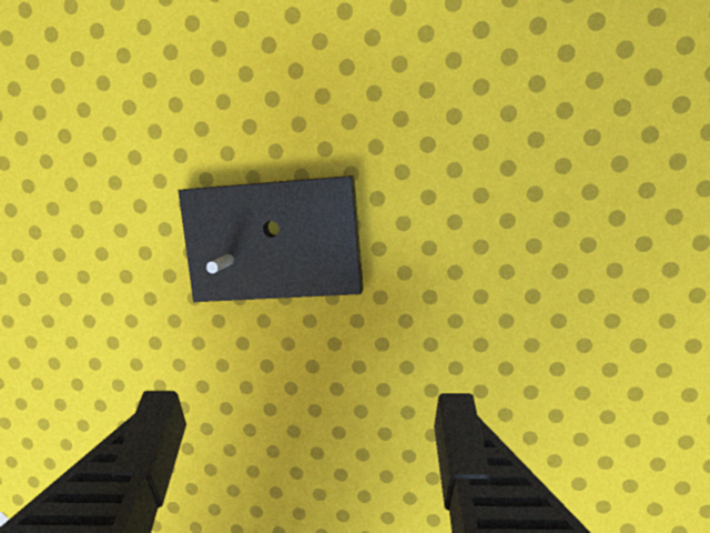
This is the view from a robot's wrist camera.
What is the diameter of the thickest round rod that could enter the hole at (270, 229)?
About 0.8 centimeters.

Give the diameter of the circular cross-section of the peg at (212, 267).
About 0.5 centimeters.

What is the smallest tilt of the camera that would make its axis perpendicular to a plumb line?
About 77°.

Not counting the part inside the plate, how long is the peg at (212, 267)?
About 2.0 centimeters.

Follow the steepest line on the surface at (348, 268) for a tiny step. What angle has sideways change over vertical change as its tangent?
About 90°.

